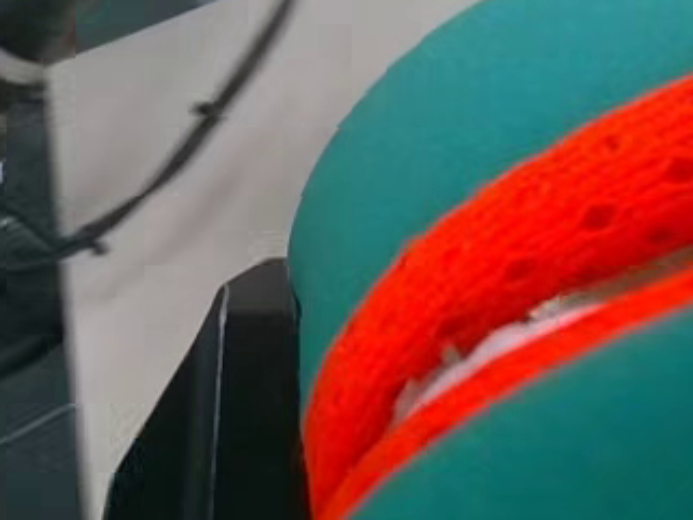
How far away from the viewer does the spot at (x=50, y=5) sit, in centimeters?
33.5cm
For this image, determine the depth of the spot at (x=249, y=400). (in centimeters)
6.5cm
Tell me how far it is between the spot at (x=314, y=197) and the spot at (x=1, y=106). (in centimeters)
31.4cm
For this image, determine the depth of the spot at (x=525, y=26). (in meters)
0.067m
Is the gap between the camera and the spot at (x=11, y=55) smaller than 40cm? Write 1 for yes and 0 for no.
1
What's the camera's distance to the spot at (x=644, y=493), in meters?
0.048m
